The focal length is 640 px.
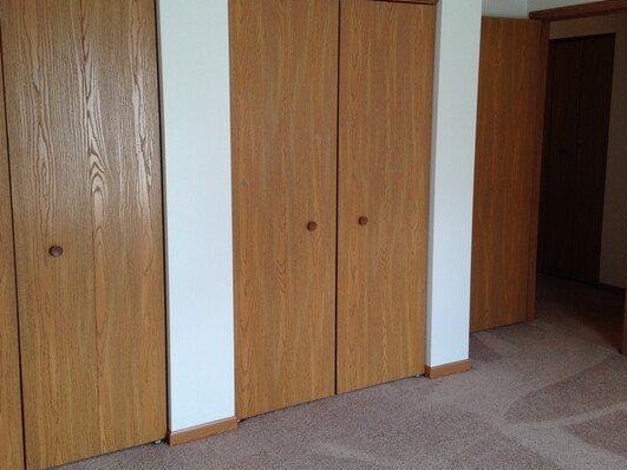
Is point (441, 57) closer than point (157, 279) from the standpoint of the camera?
No

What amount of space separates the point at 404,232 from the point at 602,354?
1558mm

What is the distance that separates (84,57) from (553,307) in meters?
3.79

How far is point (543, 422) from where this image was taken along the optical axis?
303 cm

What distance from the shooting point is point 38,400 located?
2.51 meters

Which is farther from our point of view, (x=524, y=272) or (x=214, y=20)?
(x=524, y=272)

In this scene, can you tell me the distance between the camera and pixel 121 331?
2629 millimetres

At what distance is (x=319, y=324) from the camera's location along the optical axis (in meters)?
3.15

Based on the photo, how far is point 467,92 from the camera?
336 centimetres

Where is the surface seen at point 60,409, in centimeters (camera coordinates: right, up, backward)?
(-101, -70, -256)

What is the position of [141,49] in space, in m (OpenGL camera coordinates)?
(-0.69, 0.74, -2.51)

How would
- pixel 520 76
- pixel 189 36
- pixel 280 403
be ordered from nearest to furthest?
pixel 189 36
pixel 280 403
pixel 520 76

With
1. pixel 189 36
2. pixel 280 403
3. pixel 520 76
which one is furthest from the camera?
pixel 520 76

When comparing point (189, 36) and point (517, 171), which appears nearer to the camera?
point (189, 36)

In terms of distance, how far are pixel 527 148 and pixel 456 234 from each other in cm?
114

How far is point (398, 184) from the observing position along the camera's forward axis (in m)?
3.26

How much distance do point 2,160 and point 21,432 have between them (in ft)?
3.50

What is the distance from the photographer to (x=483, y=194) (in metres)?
4.11

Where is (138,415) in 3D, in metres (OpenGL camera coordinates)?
(-0.75, -0.77, -2.73)

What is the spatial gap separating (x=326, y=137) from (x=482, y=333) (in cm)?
196

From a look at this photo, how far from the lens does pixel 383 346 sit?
337 cm

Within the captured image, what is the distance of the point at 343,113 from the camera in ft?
9.93

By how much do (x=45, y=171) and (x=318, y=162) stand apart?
1.21 m
